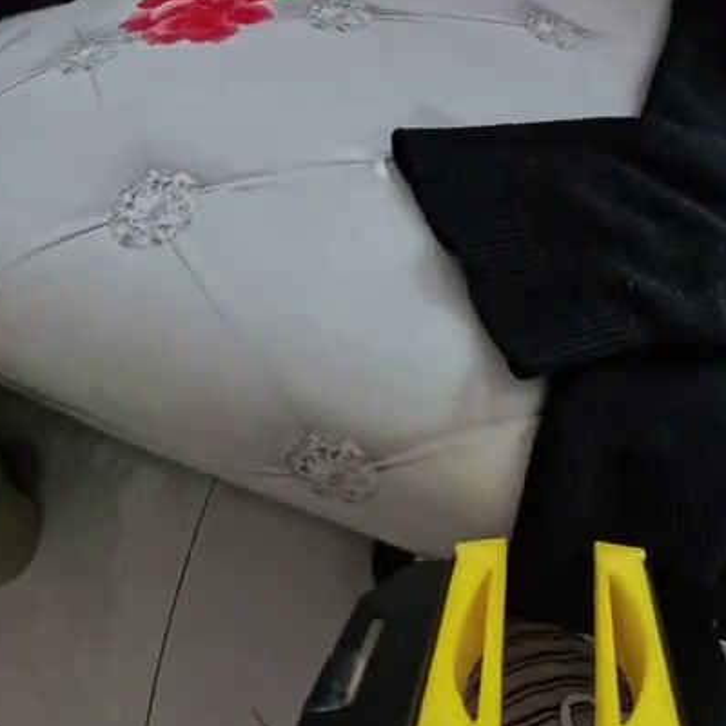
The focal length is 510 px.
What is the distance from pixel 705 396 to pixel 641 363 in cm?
2.5

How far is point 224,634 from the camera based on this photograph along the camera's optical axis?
728mm

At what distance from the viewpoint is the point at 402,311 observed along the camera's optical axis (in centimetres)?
15.6

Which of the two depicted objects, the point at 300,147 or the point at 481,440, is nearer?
the point at 481,440

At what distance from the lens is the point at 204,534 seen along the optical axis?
0.788 m

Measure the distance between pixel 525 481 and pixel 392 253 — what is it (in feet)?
0.265

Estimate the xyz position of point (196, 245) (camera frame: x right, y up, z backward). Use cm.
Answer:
(-5.1, 3.7, -16.0)

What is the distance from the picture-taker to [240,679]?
2.298 feet

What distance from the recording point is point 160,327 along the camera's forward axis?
15.7cm

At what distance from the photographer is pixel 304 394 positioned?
0.501ft

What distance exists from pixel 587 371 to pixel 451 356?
0.043m

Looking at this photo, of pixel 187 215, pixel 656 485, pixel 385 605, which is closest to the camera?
pixel 385 605

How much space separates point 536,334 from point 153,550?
2.593ft

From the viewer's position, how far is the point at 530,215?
167 millimetres

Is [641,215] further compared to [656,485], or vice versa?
[641,215]

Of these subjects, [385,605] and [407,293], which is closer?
[385,605]

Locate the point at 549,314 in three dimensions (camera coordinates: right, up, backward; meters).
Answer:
(0.056, 0.017, -0.154)

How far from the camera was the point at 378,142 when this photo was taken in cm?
17.9

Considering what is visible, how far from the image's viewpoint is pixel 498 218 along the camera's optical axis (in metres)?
0.166

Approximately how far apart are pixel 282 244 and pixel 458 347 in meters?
0.062

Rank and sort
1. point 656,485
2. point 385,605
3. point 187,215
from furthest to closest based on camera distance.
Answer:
point 187,215 > point 656,485 > point 385,605

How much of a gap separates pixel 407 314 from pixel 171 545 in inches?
29.81

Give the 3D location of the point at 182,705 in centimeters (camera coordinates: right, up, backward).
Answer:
(-32.7, -48.6, -68.0)
